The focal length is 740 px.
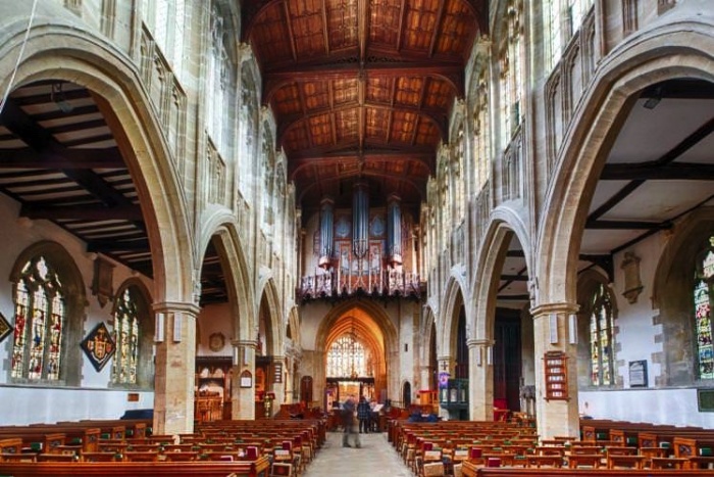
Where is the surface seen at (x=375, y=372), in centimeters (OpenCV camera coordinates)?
(111, 788, 4384)

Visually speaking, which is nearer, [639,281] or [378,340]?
[639,281]

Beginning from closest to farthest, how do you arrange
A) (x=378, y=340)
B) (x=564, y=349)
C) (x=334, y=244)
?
(x=564, y=349) → (x=334, y=244) → (x=378, y=340)

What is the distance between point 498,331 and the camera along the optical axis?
1182 inches

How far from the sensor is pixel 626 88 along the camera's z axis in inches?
395

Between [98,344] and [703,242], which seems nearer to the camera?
[703,242]

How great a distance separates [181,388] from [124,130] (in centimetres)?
499

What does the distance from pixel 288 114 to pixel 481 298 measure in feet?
38.0

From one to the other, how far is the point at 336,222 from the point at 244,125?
16025 millimetres

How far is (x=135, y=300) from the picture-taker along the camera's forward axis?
877 inches

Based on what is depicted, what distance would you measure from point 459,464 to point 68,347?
11.0 m

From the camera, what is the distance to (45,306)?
16.8m

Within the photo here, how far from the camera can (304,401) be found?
35.2m

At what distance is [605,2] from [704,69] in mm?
3058

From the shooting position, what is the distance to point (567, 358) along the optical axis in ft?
42.6

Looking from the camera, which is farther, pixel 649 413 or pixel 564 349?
pixel 649 413

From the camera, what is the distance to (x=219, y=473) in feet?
24.8

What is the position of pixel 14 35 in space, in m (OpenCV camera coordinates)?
(-3.34, -1.98, 7.26)

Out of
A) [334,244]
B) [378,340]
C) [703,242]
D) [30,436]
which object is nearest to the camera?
[30,436]

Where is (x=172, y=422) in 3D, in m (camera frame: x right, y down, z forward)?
(-3.38, 3.37, 13.63)

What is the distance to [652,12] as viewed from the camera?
362 inches

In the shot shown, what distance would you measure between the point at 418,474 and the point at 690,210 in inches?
320

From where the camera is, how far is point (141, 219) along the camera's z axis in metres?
15.0
